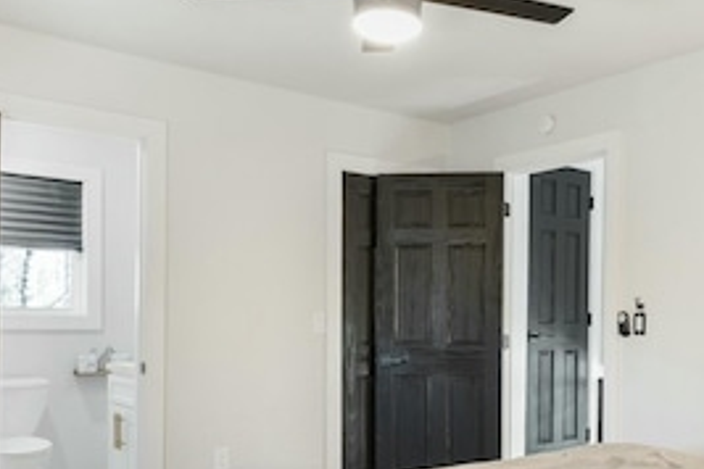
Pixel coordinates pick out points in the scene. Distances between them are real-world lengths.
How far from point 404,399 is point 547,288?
136cm

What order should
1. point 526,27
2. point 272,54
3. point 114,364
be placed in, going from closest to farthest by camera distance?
point 526,27, point 272,54, point 114,364

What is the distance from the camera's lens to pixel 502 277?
14.8ft

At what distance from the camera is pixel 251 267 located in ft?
14.8

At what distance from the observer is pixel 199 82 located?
4.45 metres

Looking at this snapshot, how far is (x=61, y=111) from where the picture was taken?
4048mm

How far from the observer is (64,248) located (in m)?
5.74

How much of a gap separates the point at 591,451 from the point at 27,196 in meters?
4.38

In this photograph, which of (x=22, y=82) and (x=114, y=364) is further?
(x=114, y=364)

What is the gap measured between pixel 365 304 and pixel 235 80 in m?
1.47

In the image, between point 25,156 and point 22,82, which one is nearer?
point 22,82

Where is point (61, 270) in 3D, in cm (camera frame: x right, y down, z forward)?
(-199, 28, 585)

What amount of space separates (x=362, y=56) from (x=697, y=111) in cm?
168

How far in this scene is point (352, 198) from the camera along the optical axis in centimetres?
481

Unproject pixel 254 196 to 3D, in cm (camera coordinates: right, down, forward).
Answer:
(-52, -20, 457)

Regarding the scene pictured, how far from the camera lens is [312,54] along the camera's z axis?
4.04m

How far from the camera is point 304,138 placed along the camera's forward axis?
4756 millimetres

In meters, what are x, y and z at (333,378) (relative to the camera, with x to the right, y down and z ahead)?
(-0.09, 0.88, 4.70)

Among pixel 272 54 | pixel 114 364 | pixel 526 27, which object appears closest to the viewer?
pixel 526 27

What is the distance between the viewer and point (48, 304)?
5768mm

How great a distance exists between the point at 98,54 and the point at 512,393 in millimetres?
2887

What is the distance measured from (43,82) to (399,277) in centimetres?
209
